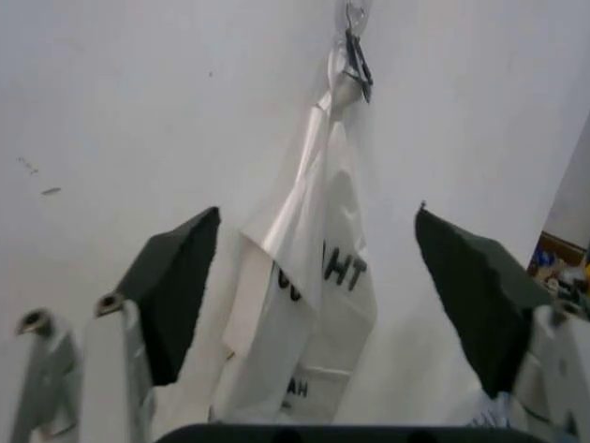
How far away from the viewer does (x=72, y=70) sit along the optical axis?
0.782 feet

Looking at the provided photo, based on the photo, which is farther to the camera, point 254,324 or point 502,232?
point 502,232

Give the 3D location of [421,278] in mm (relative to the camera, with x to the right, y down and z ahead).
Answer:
(193, 65, 462)

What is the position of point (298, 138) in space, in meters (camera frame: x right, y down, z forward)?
(0.004, -0.067, 0.326)

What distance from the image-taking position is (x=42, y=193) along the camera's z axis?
24.8 centimetres

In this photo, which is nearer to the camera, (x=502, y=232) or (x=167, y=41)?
(x=167, y=41)

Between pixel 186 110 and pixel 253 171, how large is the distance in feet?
0.256

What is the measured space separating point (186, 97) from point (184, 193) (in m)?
0.067

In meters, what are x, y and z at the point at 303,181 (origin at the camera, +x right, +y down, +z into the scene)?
(0.009, -0.031, 0.317)

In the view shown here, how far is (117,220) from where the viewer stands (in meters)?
0.276

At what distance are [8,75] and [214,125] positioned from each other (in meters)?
0.154

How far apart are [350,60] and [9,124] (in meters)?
0.303

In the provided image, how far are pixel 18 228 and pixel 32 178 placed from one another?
0.035 metres

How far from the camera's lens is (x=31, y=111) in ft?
0.768

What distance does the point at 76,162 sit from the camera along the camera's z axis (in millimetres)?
253

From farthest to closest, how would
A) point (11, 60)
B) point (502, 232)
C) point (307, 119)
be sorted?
point (502, 232) → point (307, 119) → point (11, 60)

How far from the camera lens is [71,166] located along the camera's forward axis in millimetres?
252

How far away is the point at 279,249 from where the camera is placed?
0.977 ft

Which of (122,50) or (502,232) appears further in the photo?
(502,232)

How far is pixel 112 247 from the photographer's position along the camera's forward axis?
279 mm

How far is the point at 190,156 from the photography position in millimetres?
289

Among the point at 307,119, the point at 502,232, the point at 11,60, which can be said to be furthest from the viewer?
the point at 502,232

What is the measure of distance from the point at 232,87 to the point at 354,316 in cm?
25.7
